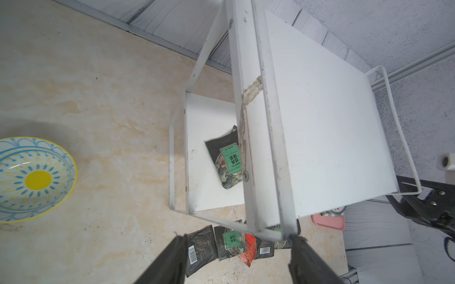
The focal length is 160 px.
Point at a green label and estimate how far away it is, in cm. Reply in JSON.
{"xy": [229, 152], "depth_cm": 29.4}
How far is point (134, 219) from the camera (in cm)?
34.0
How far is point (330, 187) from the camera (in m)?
0.153
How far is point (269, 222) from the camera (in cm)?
11.0
